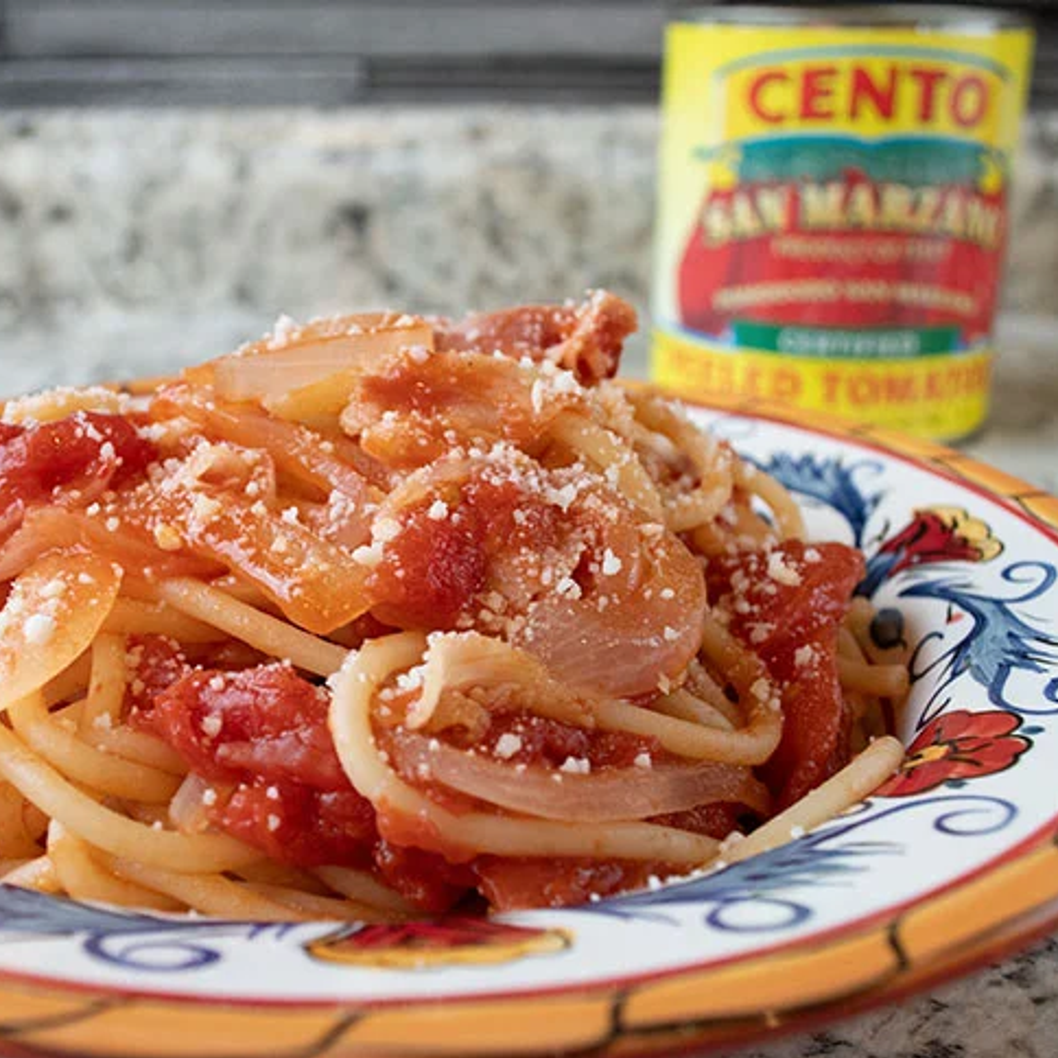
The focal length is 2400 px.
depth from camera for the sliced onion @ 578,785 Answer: Seen from the camera, the sliced onion @ 578,785 lies at a depth of 342 mm.
